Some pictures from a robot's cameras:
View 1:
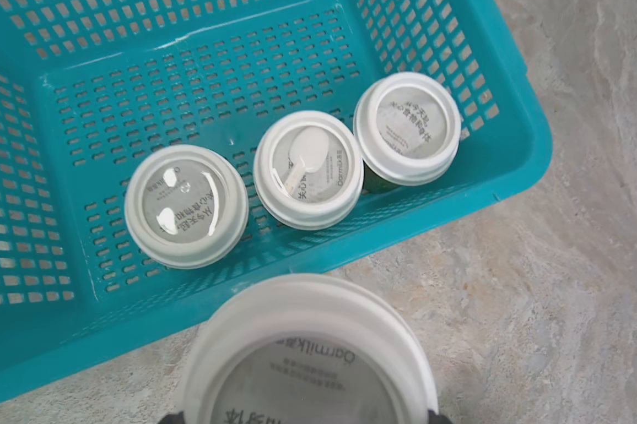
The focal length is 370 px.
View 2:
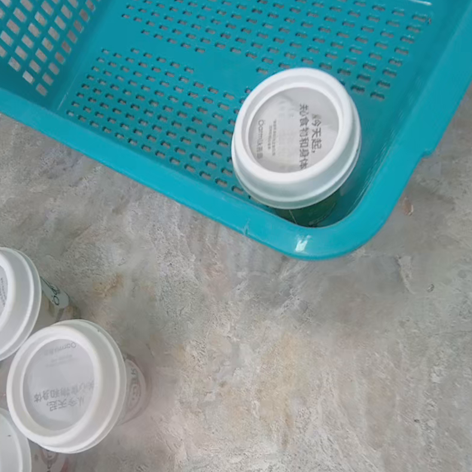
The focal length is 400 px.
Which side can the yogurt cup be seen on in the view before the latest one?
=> left
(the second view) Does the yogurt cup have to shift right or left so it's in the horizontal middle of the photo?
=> right
